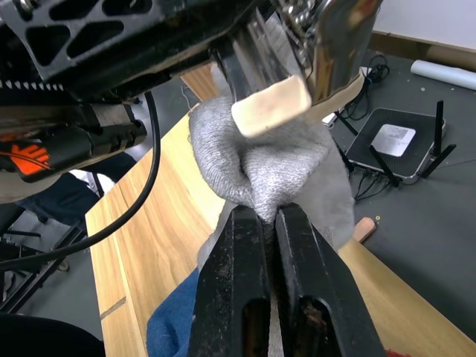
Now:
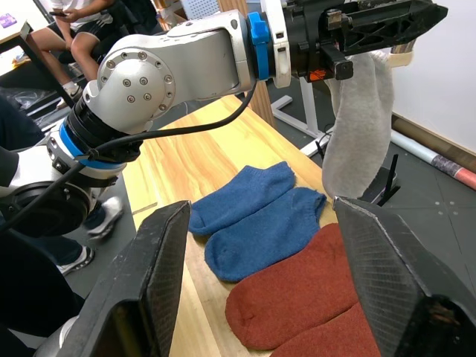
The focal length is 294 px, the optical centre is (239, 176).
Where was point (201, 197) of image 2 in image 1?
[173, 286]
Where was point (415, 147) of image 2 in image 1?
[463, 77]
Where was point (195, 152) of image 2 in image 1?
[163, 206]
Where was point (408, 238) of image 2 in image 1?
on the gripper
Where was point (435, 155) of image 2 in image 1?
out of view
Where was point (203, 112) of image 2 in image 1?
[169, 139]
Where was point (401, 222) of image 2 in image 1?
on the gripper
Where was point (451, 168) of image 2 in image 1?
out of view
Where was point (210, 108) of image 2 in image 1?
[176, 130]
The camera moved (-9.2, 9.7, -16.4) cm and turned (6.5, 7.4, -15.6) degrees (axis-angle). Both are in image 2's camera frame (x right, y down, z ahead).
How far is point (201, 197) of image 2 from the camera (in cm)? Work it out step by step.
In image 1: (173, 286)
Lens distortion: small
With the camera's turn undone = (173, 286) rotated by (-6.5, -7.4, 15.6) degrees = (93, 302)
Parallax in x = 93 − 201 = -108 px
Pixels from centre = 93 − 239 = -146 px
Depth = (focal length × move right − pixels from centre × move ahead) ÷ parallax = (294 × (-9.2) − (-146) × (-16.4)) ÷ (-108) = (-2704.8 − 2394.4) ÷ (-108) = -5099.2 ÷ (-108) = 47.2 cm
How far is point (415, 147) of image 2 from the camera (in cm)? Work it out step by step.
In image 1: (463, 77)
Lens distortion: small
With the camera's turn undone = (463, 77) rotated by (-6.5, -7.4, 15.6) degrees = (417, 171)
Parallax in y = 171 − 147 = 24 px
Pixels from centre = 171 − 176 = -5 px
Depth = (focal length × move down − pixels from centre × move ahead) ÷ parallax = (294 × 9.7 − (-5) × (-16.4)) ÷ 24 = (2851.8 − 82) ÷ 24 = 2769.8 ÷ 24 = 115.4 cm
